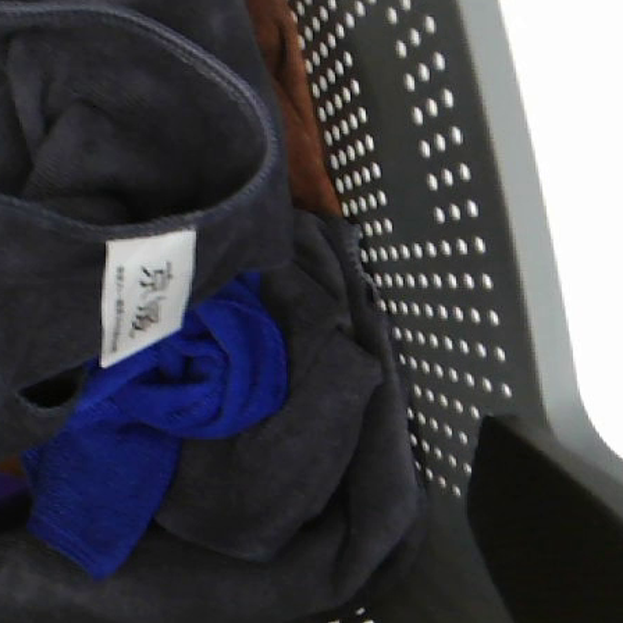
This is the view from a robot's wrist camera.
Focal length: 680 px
**Question:** What is the projected distance from the fingertips to the dark gray towel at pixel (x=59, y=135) along the approach direction? Roughly is fine. Reply in plain English.
**Answer:** About 0.11 meters.

**Question:** Is the gripper pointing at the white label tightly enough, meaning within 0.01 meters?
**Answer:** nope

**Question:** Is the blue cloth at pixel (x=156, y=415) within a radius of 0.3 meters around the gripper fingertips?
**Answer:** yep

**Question:** you need to point at the dark gray towel - up or down in your camera picture? Reply in plain English.
**Answer:** In the picture, up.

**Question:** How far do I need to slide sideways to line up with the dark gray towel? Roughly is fine. Reply in plain English.
**Answer:** Probably 0.05 meters left.

**Question:** How far ahead of the fingertips is the white label, measured along the gripper's pointing direction? Roughly is fine. Reply in plain English.
**Answer:** About 0.07 meters, forward only.

